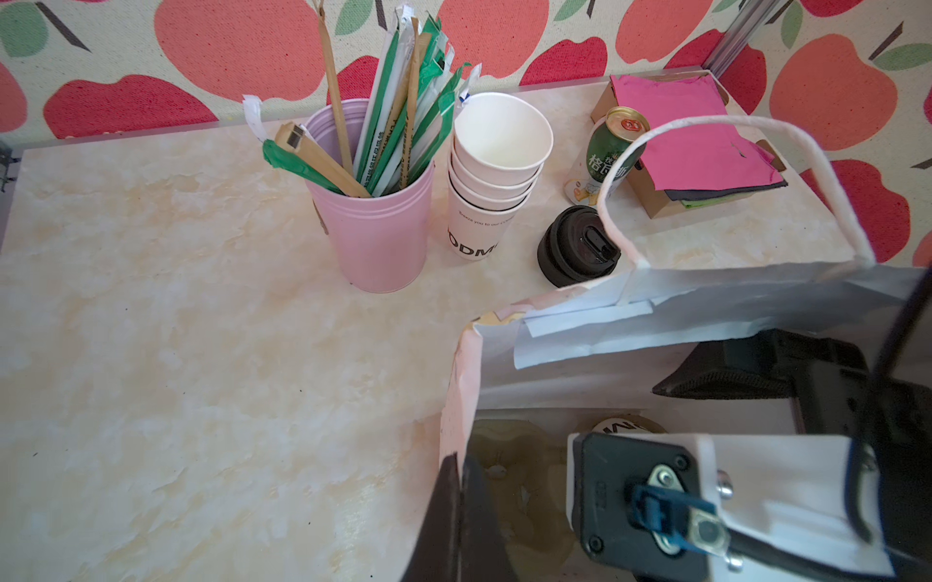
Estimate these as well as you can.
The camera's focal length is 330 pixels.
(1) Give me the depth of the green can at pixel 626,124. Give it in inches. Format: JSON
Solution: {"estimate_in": 15.0}
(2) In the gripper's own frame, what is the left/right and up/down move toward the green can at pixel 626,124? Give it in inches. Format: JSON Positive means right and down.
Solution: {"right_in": 7.9, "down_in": -2.9}
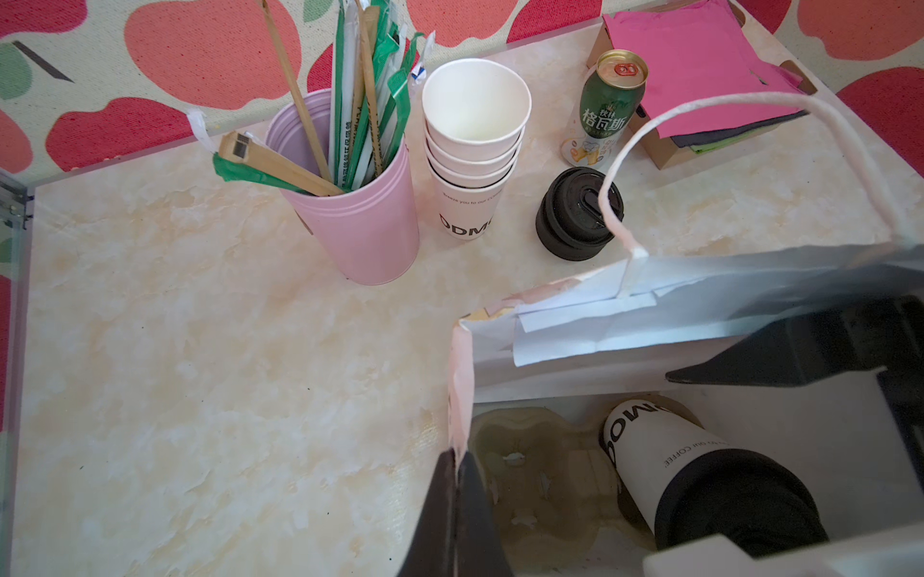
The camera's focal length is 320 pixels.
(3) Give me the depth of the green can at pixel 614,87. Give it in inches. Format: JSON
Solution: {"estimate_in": 13.1}
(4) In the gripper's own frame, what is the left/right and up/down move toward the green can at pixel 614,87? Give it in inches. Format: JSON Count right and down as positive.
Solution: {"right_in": 6.7, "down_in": -4.2}
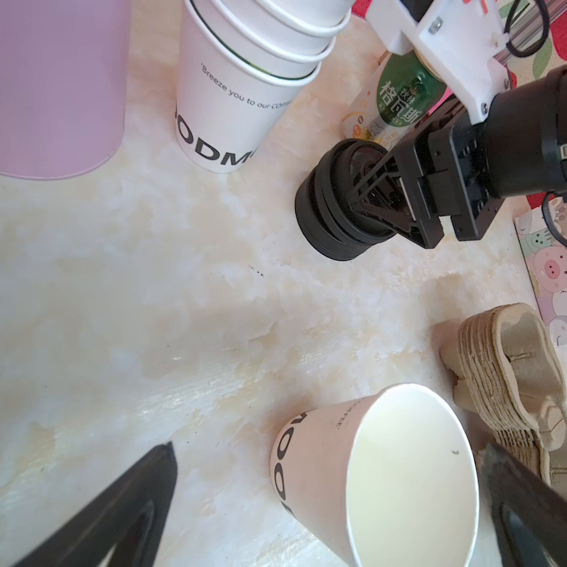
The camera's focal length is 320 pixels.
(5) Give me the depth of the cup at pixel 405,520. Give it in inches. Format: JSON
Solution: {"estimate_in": 7.4}
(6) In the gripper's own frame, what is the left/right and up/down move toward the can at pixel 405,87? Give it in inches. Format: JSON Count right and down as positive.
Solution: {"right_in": 3.1, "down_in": -4.1}
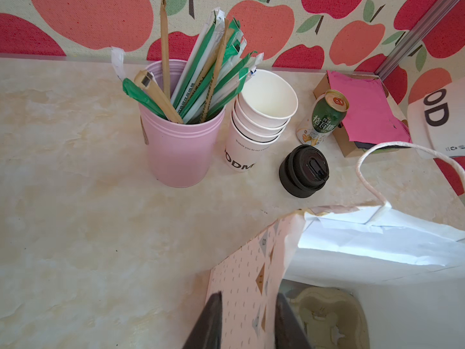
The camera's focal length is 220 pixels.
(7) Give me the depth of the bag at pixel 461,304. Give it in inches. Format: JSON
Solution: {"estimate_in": 8.4}
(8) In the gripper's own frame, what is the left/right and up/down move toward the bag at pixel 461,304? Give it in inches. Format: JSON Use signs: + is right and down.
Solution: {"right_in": 8.4, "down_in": 4.4}
